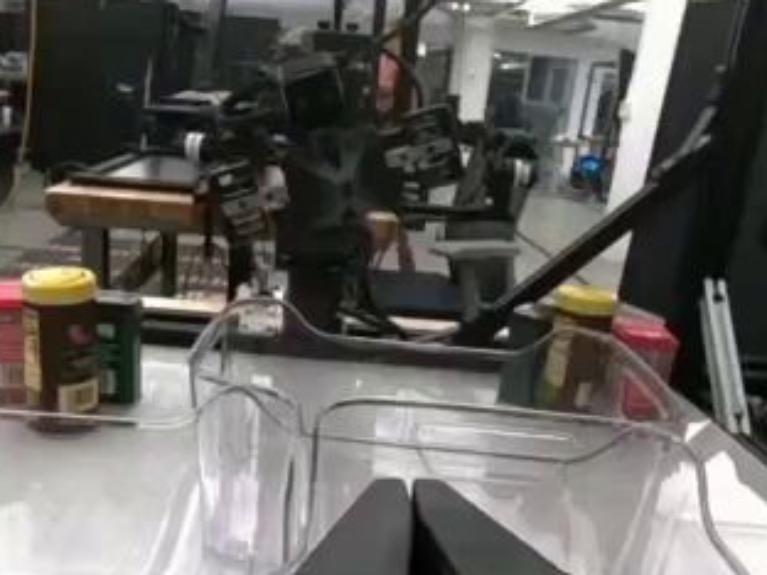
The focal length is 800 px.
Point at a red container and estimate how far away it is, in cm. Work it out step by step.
Pixel: (1, 301)
Opposite edges: (1, 281), (8, 406)
Span in the image = sqrt((8 - 1)**2 + (406 - 281)**2) = 125 px
Real span ~ 9.1 cm
Distance from the camera = focal length * real span / span in the image = 800 * 9.1 / 125 = 58.2 cm
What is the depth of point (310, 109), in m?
0.564
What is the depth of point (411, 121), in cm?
56.9
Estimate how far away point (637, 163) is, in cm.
404.2
